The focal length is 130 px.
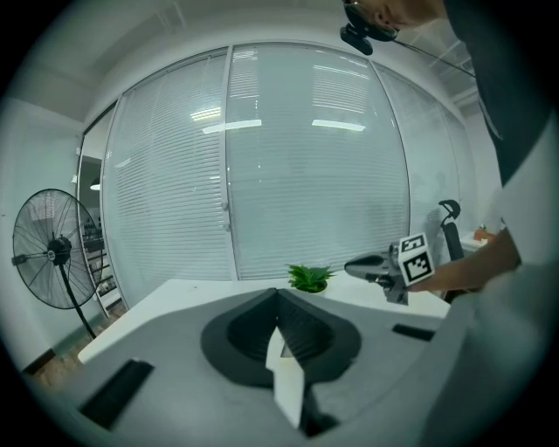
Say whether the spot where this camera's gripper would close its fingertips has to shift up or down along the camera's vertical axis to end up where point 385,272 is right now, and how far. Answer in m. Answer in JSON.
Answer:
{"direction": "down", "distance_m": 0.052}

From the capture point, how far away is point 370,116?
0.58 metres

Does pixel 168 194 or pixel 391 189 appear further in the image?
pixel 391 189

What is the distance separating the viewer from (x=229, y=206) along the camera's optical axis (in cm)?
58.4

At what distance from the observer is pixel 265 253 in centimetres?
61.9

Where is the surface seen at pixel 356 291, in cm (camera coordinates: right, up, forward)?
(31.5, -27.7, 45.8)

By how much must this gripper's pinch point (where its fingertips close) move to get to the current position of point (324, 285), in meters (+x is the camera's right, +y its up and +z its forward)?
(0.133, -0.139, 0.268)

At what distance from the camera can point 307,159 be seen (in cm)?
58.7

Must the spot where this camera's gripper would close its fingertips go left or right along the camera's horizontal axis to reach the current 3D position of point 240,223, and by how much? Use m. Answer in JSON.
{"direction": "left", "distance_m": 0.188}

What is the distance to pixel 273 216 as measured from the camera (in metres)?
0.60

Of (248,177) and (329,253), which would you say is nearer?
(248,177)

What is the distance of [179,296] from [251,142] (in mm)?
779

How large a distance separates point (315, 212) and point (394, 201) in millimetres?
523

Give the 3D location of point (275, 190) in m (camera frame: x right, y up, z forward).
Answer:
(-0.018, 0.151, 0.594)

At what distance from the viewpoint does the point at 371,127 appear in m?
0.59

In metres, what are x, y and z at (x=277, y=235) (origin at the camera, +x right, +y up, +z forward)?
(-0.010, -0.056, 0.614)

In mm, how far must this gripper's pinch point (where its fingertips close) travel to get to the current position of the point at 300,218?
518

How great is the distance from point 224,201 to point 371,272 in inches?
23.57

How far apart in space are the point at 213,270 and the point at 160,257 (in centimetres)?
34.4

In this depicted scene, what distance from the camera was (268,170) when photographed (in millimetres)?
583

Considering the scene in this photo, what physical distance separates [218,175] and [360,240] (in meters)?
0.79

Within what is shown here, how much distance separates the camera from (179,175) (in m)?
0.55

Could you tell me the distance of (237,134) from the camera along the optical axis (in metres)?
0.55

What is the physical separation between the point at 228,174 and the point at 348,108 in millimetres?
777

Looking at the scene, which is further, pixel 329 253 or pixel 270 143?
pixel 329 253
